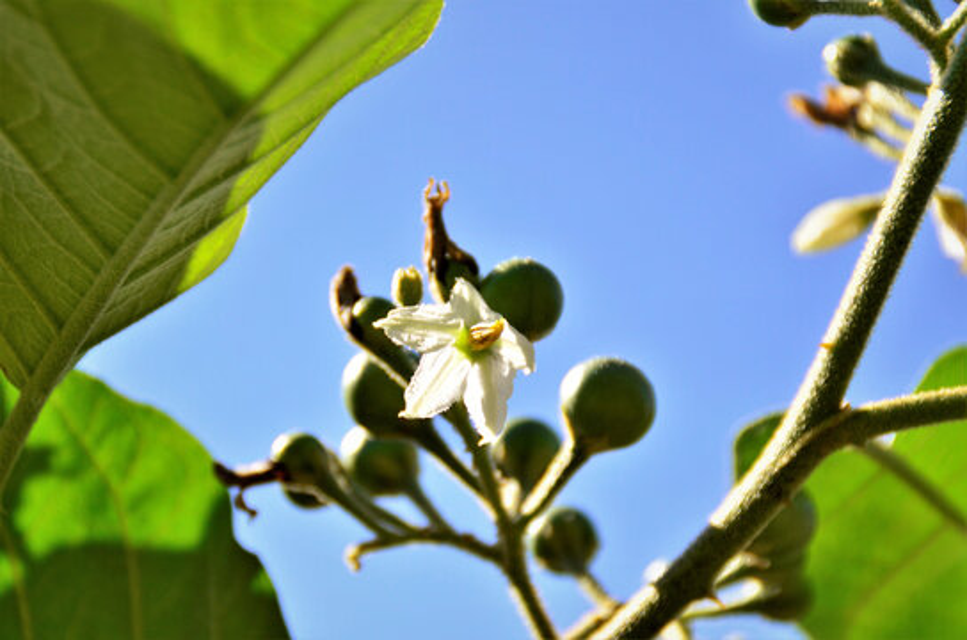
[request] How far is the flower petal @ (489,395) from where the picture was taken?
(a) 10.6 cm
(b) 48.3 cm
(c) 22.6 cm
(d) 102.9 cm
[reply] (c) 22.6 cm
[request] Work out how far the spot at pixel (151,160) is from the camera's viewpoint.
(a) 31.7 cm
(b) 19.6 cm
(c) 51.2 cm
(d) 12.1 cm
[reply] (b) 19.6 cm
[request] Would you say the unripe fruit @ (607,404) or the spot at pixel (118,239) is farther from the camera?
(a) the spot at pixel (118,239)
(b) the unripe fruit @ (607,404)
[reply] (b) the unripe fruit @ (607,404)
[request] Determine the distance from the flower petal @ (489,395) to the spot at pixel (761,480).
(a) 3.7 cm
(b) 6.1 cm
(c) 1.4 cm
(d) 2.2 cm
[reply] (a) 3.7 cm
